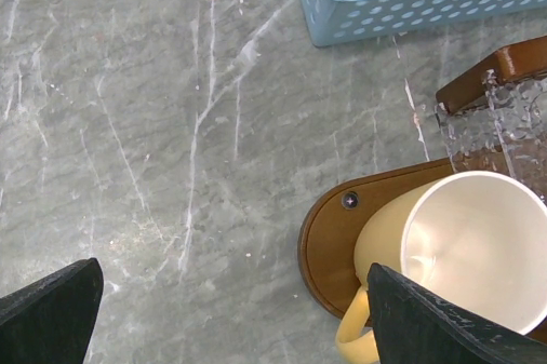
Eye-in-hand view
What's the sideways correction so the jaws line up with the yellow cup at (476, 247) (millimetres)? right by 138 millimetres
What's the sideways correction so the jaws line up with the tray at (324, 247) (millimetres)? right by 54 millimetres
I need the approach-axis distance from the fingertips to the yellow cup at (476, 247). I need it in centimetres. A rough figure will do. roughly 8 centimetres
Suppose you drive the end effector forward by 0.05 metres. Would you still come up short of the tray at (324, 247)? yes
